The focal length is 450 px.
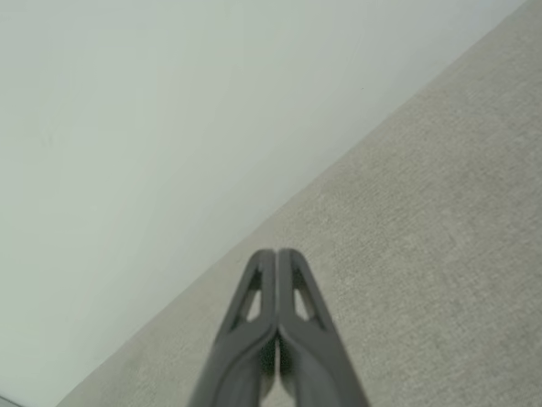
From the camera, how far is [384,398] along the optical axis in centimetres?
21.6

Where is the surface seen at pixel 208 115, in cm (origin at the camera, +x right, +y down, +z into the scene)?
(-9.1, -12.8, 66.1)

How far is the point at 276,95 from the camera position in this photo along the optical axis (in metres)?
0.643

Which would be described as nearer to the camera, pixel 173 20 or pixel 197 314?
pixel 197 314

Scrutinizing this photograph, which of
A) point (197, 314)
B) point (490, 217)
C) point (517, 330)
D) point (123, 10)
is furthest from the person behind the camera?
point (123, 10)

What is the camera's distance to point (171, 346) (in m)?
0.450

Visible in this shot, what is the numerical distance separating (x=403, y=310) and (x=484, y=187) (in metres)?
0.088

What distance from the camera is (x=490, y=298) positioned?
0.210m

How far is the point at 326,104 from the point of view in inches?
25.49

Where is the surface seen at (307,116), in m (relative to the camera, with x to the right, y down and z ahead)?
(0.052, -0.125, 0.656)

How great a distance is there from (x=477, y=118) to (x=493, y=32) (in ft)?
0.465

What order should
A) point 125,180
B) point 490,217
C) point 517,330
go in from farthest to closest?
point 125,180, point 490,217, point 517,330

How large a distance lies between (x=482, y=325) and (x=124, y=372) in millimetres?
424

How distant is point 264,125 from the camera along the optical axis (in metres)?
0.666

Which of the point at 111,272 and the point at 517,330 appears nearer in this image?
the point at 517,330

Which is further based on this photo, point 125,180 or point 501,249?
point 125,180

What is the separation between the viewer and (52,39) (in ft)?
2.047

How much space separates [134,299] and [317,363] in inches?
32.98

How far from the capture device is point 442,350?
0.689 feet

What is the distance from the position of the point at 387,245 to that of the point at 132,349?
15.14 inches

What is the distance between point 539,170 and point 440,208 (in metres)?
0.058

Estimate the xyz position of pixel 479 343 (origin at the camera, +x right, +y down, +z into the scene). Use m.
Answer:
(0.095, 0.064, 0.200)

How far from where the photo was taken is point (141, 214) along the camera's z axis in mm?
750
